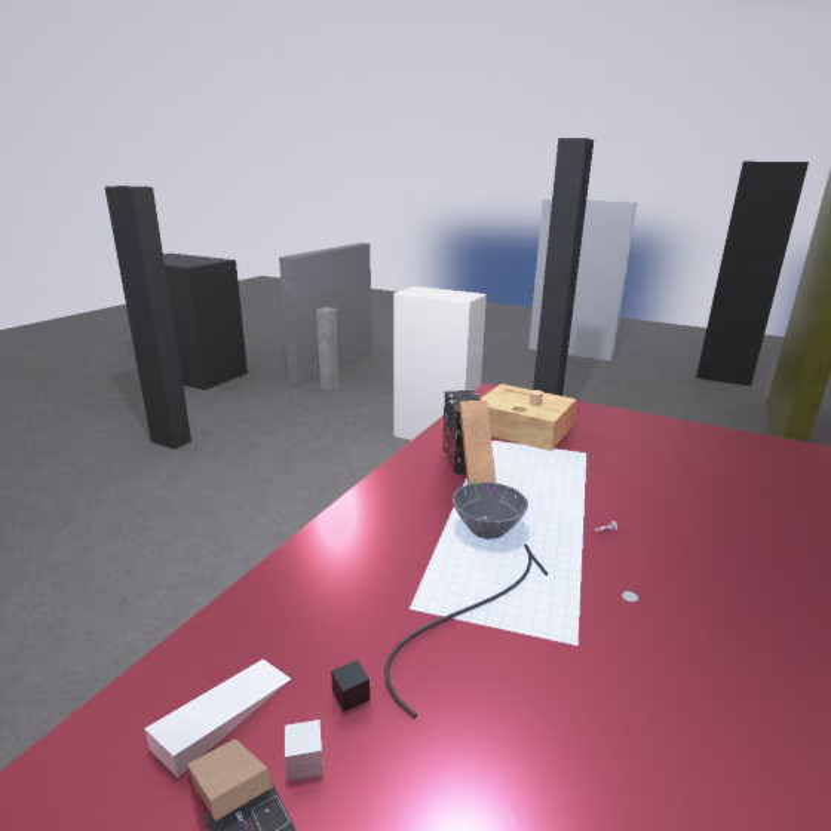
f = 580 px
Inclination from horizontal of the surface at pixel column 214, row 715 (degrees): 12
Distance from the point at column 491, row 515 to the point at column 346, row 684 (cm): 41.3
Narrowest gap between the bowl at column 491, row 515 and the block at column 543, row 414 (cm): 26.7
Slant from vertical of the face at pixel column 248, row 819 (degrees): 90
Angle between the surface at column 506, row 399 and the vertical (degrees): 89
